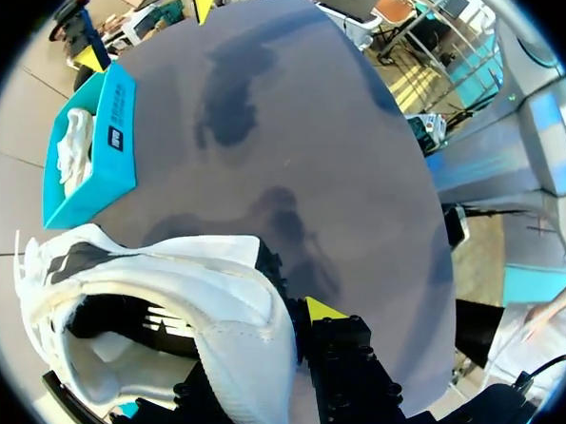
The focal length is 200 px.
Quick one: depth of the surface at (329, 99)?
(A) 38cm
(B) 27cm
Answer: A
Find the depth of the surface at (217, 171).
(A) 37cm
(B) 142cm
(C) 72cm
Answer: A
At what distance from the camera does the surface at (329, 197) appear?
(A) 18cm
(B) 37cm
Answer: B
